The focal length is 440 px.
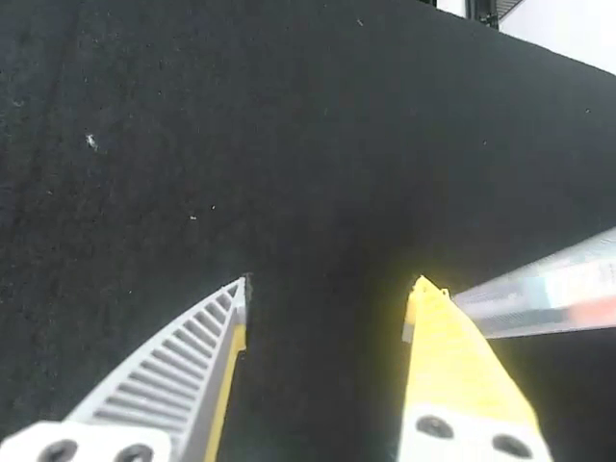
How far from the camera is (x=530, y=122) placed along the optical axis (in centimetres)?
38.0

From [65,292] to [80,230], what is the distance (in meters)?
0.038

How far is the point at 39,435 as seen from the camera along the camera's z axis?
0.228 feet

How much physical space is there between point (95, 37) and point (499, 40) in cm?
33.4

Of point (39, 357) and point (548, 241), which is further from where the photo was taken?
point (548, 241)

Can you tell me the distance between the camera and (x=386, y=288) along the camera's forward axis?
0.312 m

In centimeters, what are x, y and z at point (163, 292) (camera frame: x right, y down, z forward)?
(-8.5, 4.2, 27.6)

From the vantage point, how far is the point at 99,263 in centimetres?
27.1

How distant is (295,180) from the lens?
1.034 ft

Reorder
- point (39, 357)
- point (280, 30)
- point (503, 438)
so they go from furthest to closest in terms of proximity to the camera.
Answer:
point (280, 30), point (39, 357), point (503, 438)

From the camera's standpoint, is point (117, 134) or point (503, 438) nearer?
point (503, 438)

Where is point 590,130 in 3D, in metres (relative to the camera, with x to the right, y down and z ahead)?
(0.263, -0.085, 0.394)

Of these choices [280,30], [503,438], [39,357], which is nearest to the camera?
[503,438]

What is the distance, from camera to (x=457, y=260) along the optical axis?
331 millimetres

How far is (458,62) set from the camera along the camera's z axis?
0.377 m

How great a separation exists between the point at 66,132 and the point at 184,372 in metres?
0.247

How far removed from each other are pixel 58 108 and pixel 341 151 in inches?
7.69

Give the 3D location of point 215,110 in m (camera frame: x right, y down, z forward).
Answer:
(-0.059, -0.082, 0.314)

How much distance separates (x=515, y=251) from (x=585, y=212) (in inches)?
3.26

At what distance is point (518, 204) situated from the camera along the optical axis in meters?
0.356

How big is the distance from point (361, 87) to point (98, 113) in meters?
0.194

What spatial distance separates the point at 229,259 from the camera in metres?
0.290

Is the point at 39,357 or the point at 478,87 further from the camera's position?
the point at 478,87
